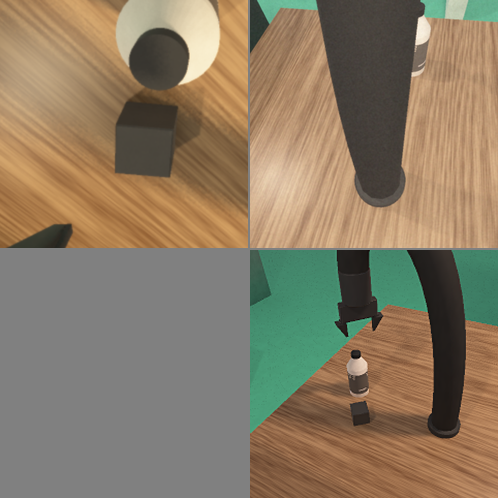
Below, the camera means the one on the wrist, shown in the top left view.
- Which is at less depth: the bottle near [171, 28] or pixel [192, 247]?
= bottle near [171, 28]
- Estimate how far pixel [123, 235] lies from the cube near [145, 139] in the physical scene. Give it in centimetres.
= 15.6
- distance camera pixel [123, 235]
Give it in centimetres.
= 47.4
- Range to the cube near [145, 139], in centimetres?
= 36.0
